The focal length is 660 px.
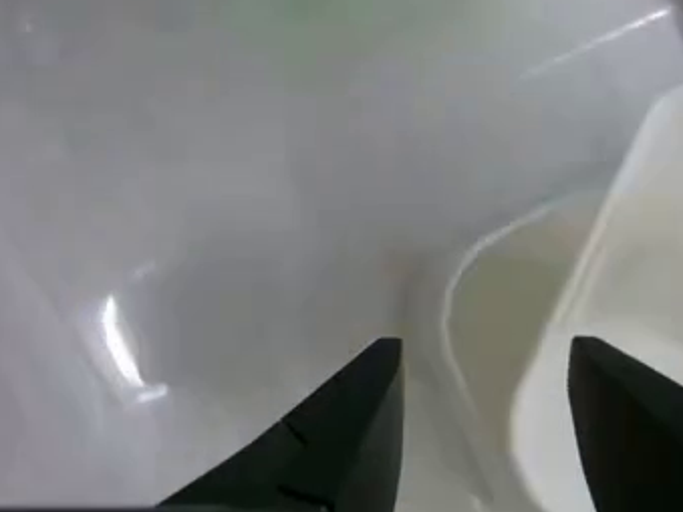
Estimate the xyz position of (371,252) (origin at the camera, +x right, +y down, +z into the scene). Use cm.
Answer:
(1.2, -0.1, 24.9)

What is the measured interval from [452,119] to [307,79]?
5.7 centimetres

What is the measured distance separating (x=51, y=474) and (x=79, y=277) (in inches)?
2.65

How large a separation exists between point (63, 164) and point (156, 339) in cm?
6.7

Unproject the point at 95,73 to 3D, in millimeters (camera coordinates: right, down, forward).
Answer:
(-83, -63, 241)

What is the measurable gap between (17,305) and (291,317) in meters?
0.090

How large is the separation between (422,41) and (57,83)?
130 millimetres

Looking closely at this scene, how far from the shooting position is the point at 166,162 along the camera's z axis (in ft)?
0.796

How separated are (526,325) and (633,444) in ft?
0.600

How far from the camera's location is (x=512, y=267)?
0.836 feet

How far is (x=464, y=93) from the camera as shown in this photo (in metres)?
0.255

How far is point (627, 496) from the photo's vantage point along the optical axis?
0.079 m

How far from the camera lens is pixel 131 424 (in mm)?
239

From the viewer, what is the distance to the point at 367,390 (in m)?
0.084

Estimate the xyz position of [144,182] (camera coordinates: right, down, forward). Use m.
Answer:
(-0.067, -0.026, 0.242)

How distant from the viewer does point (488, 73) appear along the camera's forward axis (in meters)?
0.256

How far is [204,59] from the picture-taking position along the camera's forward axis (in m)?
0.245

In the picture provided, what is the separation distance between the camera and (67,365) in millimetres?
237
